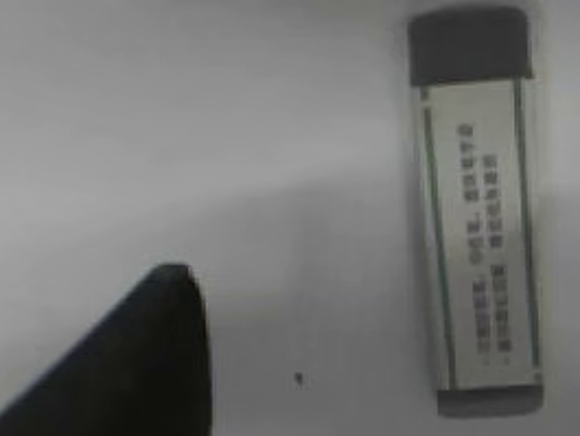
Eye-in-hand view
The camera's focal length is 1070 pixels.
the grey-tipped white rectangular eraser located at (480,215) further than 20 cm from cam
no
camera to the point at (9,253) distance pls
16.4 cm
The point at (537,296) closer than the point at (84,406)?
no
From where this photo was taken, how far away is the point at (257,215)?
15.8 cm
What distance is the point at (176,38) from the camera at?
14.8 cm
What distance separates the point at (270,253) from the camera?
16.0 cm
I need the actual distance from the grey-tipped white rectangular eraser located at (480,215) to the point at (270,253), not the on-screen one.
3.3 cm
